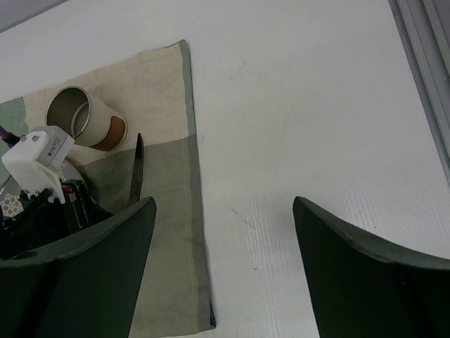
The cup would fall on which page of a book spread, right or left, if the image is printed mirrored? Right.
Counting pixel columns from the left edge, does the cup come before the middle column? Yes.
